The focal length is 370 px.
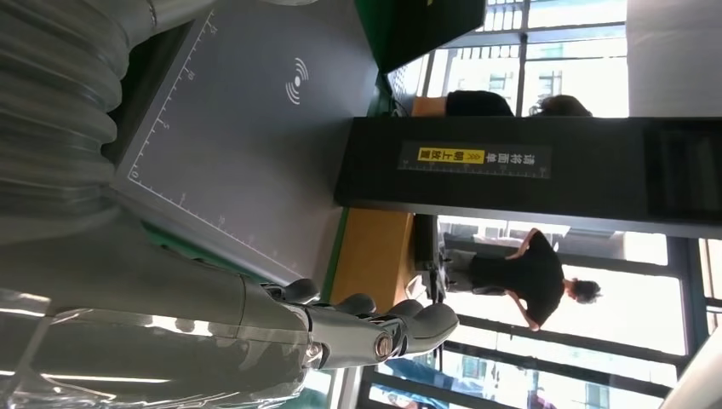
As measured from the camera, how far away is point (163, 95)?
28.1 centimetres

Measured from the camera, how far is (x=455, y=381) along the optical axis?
3.038 m

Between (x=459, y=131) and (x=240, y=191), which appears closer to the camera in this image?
(x=240, y=191)

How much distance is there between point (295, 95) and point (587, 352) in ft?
10.555

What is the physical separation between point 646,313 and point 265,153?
3365 millimetres

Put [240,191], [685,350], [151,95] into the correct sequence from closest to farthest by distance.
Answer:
1. [151,95]
2. [240,191]
3. [685,350]

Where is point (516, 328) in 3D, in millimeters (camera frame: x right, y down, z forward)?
(1299, 991, 3032)

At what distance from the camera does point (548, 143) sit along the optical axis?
499mm

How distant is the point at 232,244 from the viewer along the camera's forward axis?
371 mm

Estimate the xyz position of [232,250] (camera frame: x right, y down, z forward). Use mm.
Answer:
(-130, 43, 373)

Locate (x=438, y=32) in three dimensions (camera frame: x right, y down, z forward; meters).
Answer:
(0.156, -0.354, 0.732)

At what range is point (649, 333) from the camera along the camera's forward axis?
8.830ft

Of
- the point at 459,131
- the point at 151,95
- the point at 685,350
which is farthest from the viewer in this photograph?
the point at 685,350

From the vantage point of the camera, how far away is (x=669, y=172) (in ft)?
1.461

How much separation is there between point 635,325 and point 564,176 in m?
3.049

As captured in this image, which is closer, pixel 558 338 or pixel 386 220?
pixel 386 220

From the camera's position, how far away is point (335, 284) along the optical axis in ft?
2.235

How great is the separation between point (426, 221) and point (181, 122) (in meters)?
0.495

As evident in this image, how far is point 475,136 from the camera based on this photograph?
0.537 metres

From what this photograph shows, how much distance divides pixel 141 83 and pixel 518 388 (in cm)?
330.8

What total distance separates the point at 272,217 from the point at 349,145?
0.223m

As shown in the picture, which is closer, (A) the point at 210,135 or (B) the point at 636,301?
(A) the point at 210,135

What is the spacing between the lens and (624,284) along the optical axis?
286.3 cm
